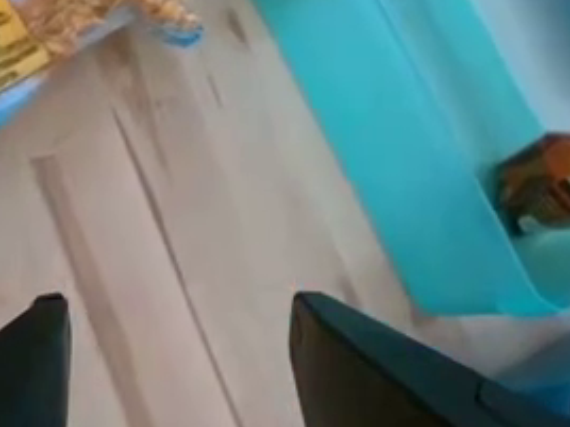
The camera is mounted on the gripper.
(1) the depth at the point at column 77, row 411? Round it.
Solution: Somewhere near 24 cm.
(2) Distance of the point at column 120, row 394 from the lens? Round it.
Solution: Roughly 26 cm from the viewpoint.
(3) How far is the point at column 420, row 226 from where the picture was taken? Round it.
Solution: Roughly 34 cm.
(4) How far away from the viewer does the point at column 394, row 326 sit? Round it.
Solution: About 35 cm.
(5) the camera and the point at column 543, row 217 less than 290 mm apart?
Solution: no
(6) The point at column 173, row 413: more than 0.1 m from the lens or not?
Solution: yes
